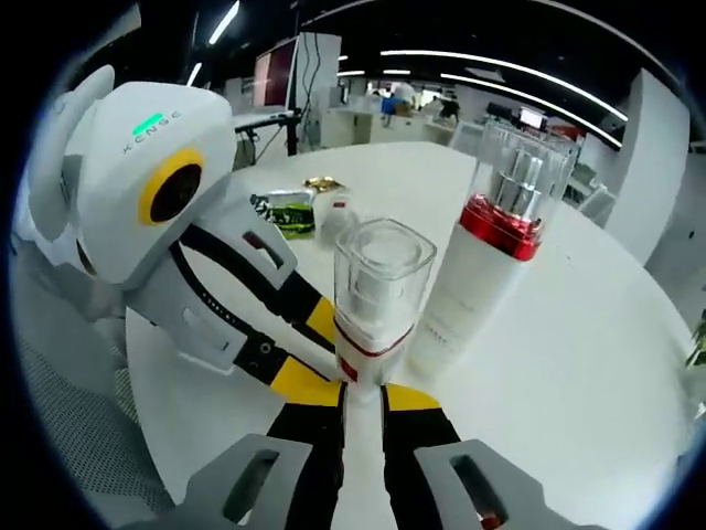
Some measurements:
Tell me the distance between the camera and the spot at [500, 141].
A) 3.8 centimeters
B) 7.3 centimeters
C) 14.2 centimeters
B

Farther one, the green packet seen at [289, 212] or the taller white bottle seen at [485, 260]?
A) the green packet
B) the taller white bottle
A

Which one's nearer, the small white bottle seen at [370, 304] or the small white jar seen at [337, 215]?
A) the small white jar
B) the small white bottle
B

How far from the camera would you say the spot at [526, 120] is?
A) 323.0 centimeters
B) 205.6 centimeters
A

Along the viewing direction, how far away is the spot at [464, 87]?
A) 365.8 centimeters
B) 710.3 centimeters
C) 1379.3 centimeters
A

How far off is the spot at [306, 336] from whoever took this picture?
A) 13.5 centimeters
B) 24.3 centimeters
A

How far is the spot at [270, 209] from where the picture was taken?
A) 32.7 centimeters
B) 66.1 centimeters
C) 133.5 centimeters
A

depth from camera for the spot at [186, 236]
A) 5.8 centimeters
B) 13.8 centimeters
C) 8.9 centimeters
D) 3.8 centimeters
C

